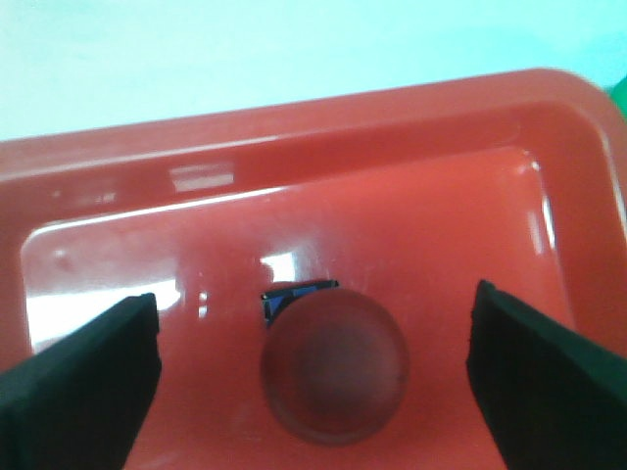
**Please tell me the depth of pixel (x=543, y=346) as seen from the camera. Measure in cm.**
8.4 centimeters.

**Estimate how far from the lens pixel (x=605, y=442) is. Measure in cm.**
6.9 centimeters.

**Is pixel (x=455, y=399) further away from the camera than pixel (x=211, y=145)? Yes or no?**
Yes.

